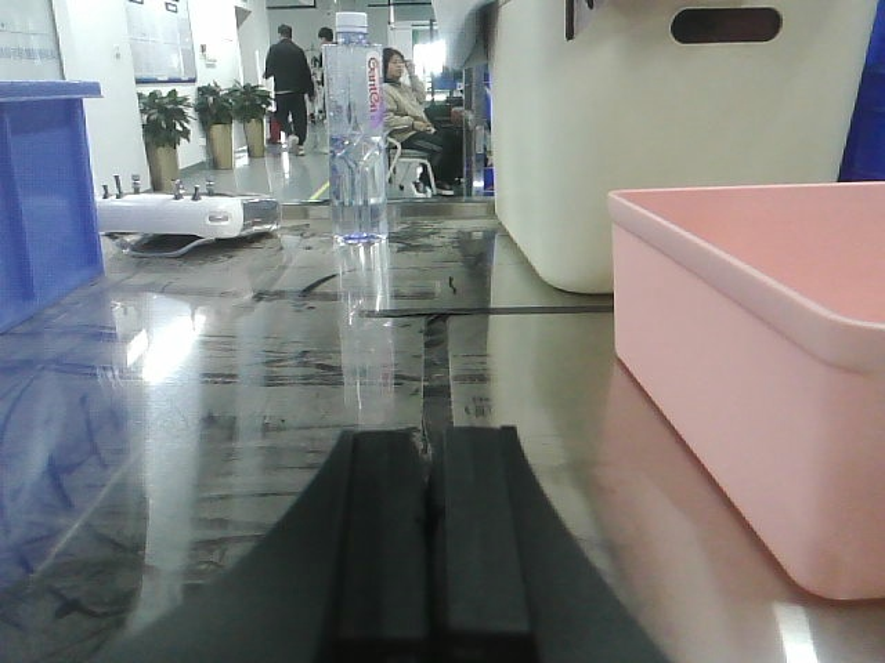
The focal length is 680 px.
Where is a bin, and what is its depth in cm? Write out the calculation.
Location: (50, 252)
Endpoints: (51, 82), (51, 303)
Apparent size = 303 - 82 = 221 px
Physical size: about 16.6 cm
Depth = focal length * physical size / apparent size = 680 * 16.6 / 221 = 51.1 cm
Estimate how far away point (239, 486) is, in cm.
29.4
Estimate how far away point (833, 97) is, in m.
0.48
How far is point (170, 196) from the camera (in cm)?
67.6
